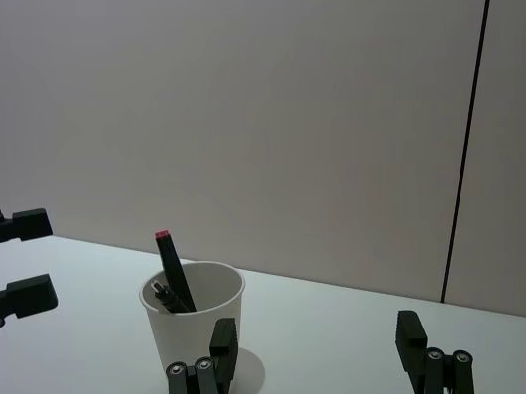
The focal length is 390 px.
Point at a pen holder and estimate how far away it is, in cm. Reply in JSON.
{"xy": [183, 334], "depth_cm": 31.5}
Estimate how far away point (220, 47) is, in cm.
50.8
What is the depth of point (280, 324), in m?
0.49
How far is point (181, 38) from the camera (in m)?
0.52
